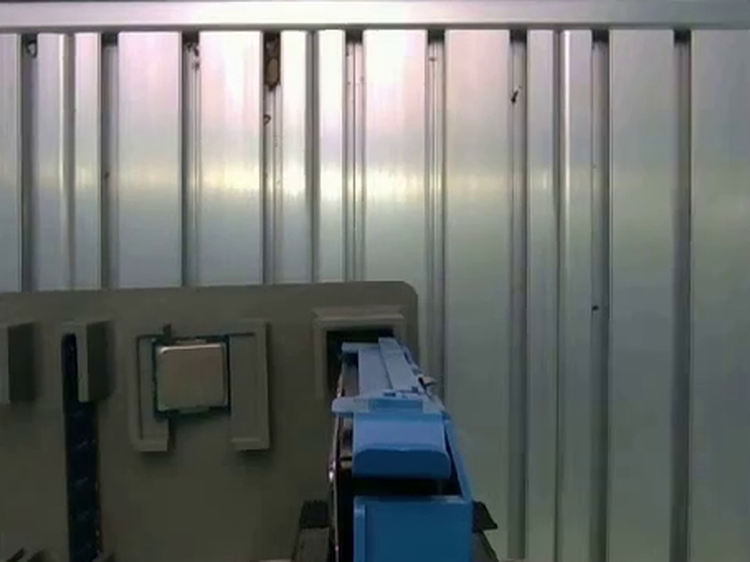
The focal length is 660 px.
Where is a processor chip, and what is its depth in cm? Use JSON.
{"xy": [190, 377], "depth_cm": 30.3}
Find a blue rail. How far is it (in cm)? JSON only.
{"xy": [402, 534], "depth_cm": 11.6}
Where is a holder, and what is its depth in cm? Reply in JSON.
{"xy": [37, 534], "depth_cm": 31.4}
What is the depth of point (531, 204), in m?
0.32
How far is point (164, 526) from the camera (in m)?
0.31
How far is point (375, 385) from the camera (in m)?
0.17
